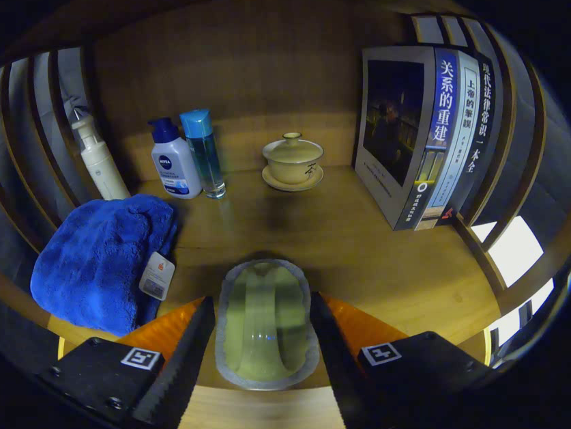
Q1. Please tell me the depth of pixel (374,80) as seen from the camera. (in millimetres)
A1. Maybe 231 mm.

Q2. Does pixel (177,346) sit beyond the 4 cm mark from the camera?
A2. Yes

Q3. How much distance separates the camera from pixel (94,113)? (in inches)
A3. Close to 9.2 in.

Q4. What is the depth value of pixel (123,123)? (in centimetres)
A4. Pixel (123,123) sits about 28.1 cm away.

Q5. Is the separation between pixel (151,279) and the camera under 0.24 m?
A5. Yes

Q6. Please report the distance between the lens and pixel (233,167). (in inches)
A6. I'd say 14.9 in.

